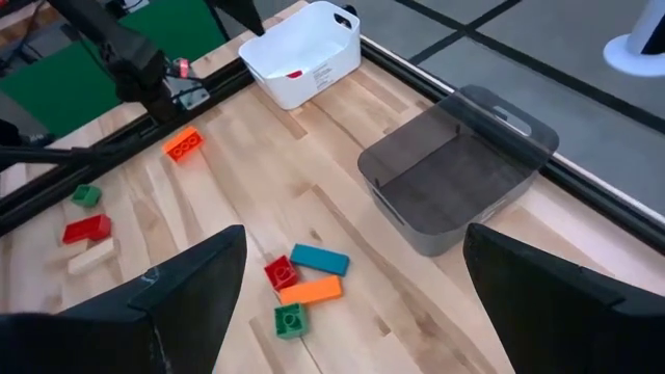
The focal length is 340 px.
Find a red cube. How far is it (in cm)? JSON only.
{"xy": [281, 270], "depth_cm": 41.7}
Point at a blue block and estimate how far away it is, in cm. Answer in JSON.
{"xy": [313, 258], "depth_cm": 42.3}
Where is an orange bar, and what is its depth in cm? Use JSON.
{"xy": [322, 290], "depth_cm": 39.6}
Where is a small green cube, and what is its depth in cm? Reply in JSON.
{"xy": [292, 327], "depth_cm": 37.9}
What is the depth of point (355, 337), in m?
0.37
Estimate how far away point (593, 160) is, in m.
1.32
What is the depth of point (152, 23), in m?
1.38
